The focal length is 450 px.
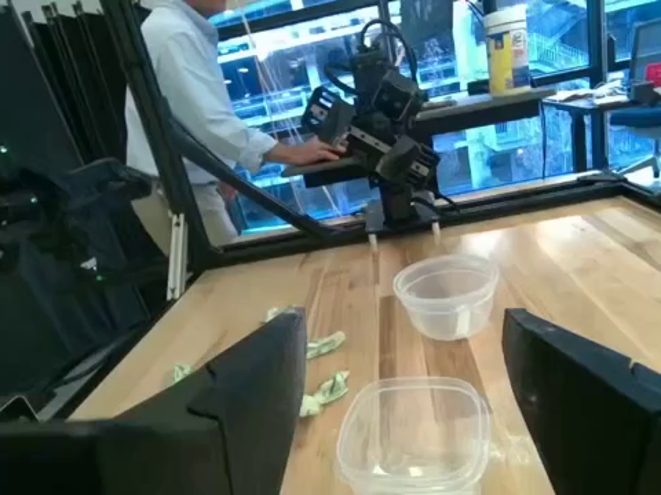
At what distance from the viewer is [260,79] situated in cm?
350.6

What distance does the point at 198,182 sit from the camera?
82.6cm

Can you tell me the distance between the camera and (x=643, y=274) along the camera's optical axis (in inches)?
18.25

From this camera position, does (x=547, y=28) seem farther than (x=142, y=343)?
Yes

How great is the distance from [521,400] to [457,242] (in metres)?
0.607

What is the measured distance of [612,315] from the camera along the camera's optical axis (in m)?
0.405

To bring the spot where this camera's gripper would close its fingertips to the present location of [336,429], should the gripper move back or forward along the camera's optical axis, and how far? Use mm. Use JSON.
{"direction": "forward", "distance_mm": 245}

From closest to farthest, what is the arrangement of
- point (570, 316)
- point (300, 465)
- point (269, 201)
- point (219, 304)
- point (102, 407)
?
point (300, 465)
point (570, 316)
point (102, 407)
point (219, 304)
point (269, 201)

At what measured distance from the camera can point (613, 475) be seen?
0.207 feet

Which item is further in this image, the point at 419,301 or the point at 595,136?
the point at 595,136

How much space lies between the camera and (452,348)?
0.418 meters

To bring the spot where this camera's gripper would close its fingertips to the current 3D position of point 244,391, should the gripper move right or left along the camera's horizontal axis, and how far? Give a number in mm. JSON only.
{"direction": "left", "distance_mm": 32}

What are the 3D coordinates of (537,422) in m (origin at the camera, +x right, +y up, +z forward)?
(0.041, -0.035, 0.086)

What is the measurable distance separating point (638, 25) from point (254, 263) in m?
3.231

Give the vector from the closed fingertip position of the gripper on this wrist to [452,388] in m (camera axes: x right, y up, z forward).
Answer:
(0.082, -0.098, 0.254)

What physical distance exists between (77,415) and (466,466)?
0.374 m

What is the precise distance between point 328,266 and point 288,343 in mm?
611

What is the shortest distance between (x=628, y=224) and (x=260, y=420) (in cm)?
67.7

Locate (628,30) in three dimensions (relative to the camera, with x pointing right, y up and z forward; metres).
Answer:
(2.094, 1.526, 2.962)

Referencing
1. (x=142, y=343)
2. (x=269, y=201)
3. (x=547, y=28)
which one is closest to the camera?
(x=142, y=343)

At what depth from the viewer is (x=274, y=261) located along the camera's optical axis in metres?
0.770

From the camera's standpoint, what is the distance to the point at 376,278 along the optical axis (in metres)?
0.613

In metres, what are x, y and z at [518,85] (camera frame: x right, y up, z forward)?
(0.533, 0.459, 1.226)

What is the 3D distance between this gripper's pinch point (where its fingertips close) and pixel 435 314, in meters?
0.325

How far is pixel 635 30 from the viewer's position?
2.751m

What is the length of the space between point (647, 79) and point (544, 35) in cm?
115.5

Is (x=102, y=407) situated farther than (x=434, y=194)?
No
